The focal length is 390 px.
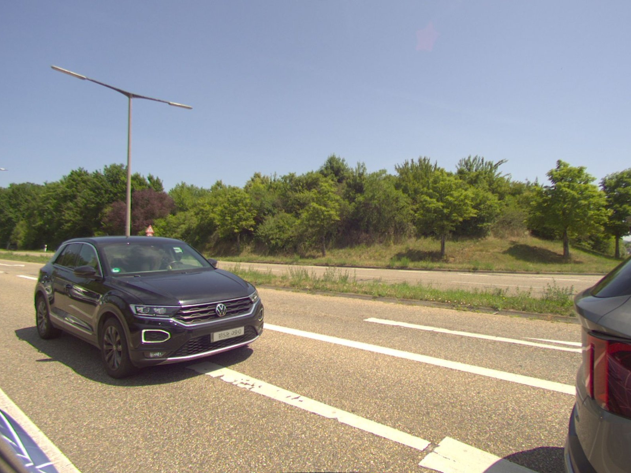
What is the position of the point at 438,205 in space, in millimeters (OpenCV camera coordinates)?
(8274, -1982, 26259)

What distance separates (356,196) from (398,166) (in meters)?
4.95

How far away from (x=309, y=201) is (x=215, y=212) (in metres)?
11.4

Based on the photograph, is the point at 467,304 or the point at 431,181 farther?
the point at 431,181

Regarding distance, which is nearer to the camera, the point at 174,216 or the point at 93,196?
the point at 174,216

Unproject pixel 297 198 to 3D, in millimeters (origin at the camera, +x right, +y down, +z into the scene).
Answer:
(-1659, -3597, 37832)

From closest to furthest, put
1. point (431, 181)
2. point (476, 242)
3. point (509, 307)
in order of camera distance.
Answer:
point (509, 307)
point (431, 181)
point (476, 242)

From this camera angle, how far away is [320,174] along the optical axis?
42.6 m

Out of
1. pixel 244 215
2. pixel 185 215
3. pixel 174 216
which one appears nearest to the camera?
pixel 244 215

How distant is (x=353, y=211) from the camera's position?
32.7 metres

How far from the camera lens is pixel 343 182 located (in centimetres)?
4159

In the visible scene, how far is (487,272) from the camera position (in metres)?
19.0

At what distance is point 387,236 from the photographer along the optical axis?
32665 mm

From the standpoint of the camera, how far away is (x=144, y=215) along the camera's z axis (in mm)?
51438

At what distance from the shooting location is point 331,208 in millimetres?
31222

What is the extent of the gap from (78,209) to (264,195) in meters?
40.2

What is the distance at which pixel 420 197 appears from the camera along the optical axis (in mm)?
32752

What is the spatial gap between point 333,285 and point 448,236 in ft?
76.3

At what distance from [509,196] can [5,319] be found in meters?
39.7

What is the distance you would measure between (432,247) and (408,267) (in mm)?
10468

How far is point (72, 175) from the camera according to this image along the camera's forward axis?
64.8 metres

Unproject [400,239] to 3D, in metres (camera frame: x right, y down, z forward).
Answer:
(6.95, 0.27, 32.06)

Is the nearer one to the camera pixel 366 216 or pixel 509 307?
pixel 509 307
